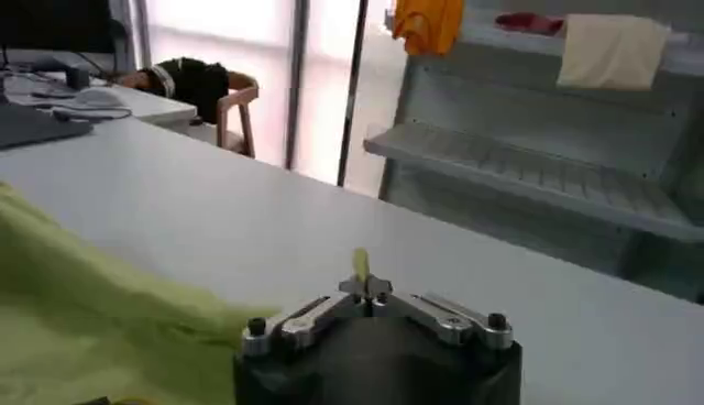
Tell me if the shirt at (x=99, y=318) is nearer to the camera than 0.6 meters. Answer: Yes.
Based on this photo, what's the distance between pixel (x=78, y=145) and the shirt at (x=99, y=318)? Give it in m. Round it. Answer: About 0.51 meters.
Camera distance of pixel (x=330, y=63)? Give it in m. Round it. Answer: About 1.79 meters.
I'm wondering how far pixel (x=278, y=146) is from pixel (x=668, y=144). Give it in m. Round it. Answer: About 1.76 meters.
